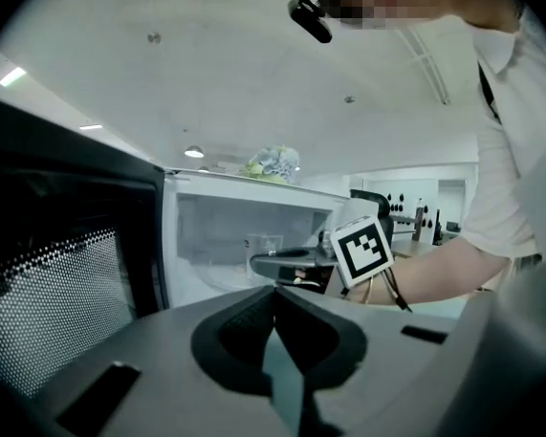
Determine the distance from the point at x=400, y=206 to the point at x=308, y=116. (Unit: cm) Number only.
398.8
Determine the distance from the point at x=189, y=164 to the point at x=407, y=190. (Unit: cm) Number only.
833.4
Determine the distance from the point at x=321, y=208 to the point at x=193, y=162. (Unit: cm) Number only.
686.6
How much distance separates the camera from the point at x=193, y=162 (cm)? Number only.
560.4
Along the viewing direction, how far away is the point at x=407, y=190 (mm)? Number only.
3460
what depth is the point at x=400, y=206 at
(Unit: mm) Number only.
3743
